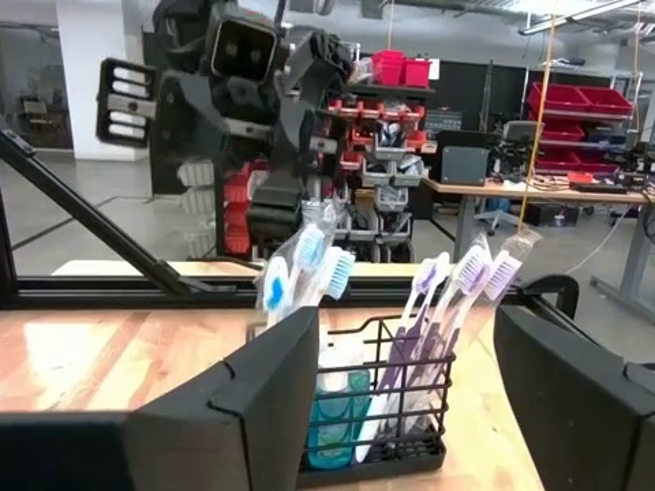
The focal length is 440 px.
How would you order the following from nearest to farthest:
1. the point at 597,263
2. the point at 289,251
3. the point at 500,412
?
the point at 289,251 → the point at 500,412 → the point at 597,263

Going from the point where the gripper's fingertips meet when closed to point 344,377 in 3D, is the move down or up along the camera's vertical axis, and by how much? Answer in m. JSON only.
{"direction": "down", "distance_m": 0.074}

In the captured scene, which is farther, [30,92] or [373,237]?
[30,92]

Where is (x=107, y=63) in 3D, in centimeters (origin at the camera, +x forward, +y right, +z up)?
(29.7, -14.3, 11.8)

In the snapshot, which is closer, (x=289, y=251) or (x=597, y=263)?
(x=289, y=251)

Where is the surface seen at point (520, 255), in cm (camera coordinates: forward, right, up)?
(28.0, 12.8, -0.7)

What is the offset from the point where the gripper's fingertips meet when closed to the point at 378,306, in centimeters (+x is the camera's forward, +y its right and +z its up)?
(52.4, 5.5, -6.9)

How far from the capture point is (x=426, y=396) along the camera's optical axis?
0.326 m

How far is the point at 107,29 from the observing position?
4678mm

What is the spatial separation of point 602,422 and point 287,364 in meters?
0.050

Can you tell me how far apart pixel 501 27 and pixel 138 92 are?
204.04 inches

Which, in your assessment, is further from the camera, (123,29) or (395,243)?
(123,29)

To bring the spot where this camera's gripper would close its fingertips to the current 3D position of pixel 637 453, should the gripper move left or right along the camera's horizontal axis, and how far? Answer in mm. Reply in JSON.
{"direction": "right", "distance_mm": 22}

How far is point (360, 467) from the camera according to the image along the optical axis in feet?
1.081

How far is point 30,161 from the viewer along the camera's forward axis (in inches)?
21.38

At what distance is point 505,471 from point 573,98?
5.188 m

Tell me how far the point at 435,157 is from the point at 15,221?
335.8 centimetres

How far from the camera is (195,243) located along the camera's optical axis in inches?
113.91

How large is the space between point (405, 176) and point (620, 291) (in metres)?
1.821

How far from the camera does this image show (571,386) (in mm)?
70

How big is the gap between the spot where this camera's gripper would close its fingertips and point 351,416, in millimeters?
236

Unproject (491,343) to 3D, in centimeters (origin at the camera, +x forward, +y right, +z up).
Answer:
(54.2, 20.9, -12.4)

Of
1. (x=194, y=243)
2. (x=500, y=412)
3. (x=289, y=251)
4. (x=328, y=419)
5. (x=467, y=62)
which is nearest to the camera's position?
(x=289, y=251)

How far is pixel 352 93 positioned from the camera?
7.226ft

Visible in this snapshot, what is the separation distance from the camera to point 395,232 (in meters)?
2.369

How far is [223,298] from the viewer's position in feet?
1.998

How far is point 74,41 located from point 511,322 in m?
5.699
